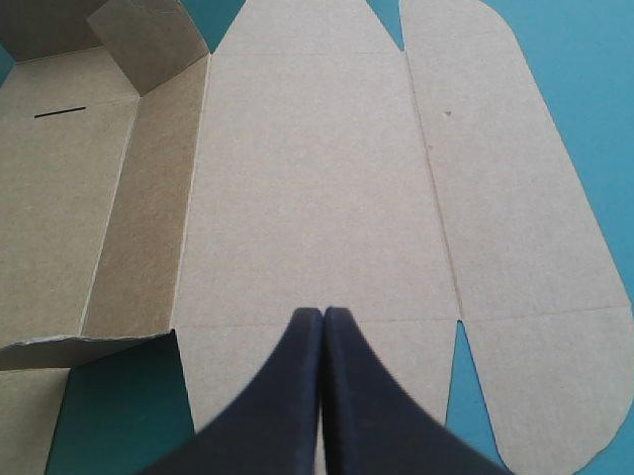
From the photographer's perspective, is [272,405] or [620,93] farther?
[620,93]

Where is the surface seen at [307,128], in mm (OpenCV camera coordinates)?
(-6, -77, 350)

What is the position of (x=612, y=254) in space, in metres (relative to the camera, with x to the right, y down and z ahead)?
(0.165, 0.009, 0.284)

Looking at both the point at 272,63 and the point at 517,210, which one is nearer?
the point at 517,210

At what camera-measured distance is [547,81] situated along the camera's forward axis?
359mm

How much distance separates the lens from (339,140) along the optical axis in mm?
343

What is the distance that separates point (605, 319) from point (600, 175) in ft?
0.311

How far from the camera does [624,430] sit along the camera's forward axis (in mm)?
235

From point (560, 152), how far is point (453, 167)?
7.0 cm

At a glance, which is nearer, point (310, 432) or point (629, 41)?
point (310, 432)

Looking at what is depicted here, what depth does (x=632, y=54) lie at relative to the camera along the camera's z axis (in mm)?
361

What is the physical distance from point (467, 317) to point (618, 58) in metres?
0.240

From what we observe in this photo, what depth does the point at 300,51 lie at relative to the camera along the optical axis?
397 mm

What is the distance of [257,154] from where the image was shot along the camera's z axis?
1.117 ft

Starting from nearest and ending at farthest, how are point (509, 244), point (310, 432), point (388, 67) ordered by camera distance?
point (310, 432)
point (509, 244)
point (388, 67)

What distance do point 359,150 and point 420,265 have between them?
0.095 m

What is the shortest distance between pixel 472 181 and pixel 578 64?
0.137 metres

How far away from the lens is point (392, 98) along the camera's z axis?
0.357 meters

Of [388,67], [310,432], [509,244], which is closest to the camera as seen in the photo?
[310,432]

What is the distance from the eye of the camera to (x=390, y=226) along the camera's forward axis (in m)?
0.303

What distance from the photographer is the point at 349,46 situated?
394mm

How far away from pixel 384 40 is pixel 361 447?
0.378 metres

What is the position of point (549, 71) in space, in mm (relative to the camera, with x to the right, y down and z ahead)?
(170, -122, 362)
